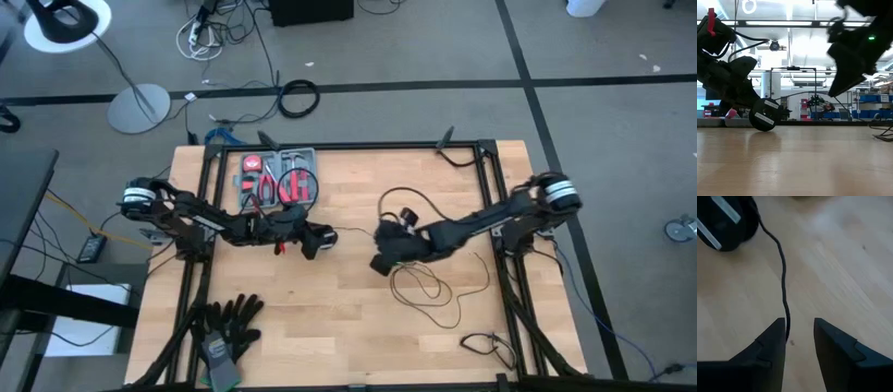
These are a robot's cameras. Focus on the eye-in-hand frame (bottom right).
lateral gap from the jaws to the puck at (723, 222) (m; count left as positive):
0.070
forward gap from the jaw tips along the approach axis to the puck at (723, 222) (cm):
9.5
